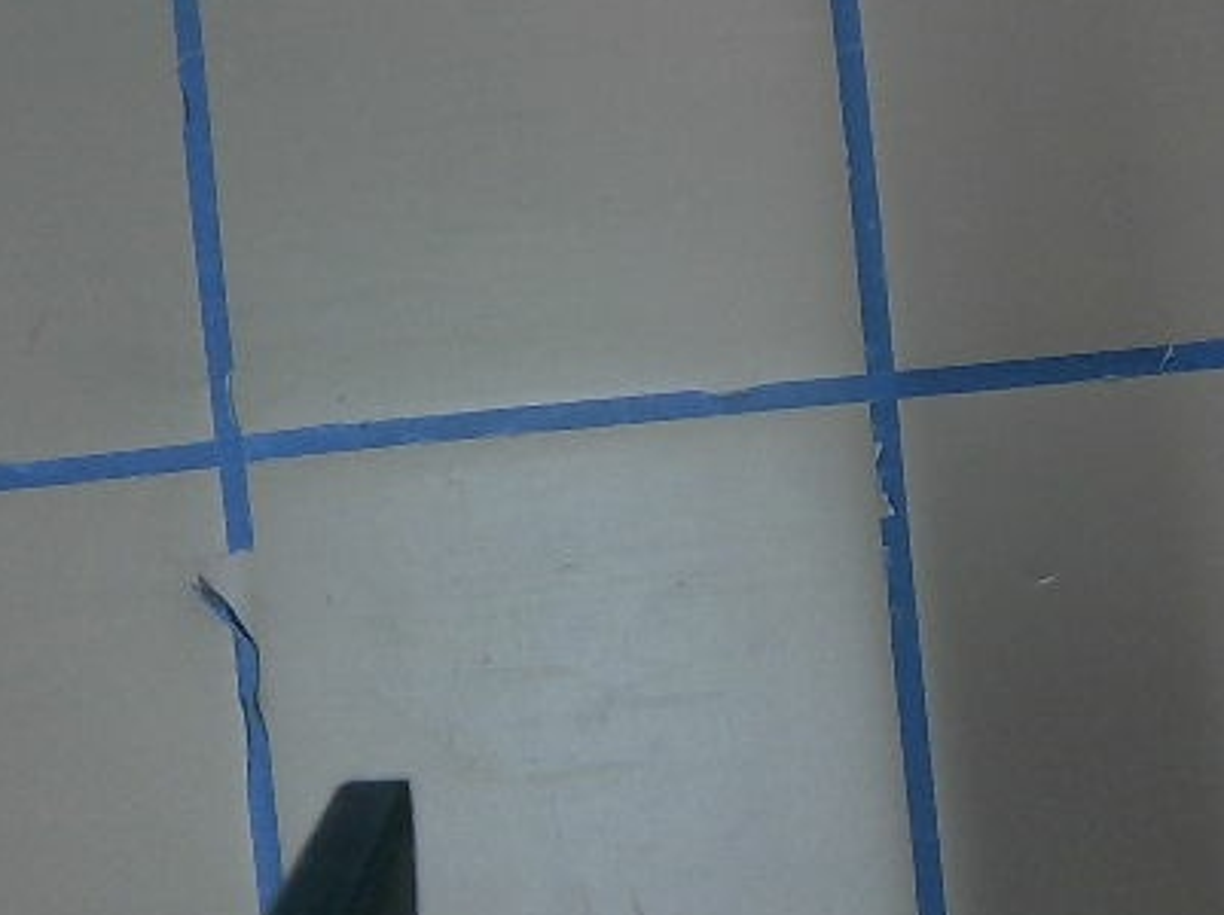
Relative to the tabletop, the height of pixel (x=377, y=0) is 0.000 m.
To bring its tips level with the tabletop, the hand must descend 0.347 m.
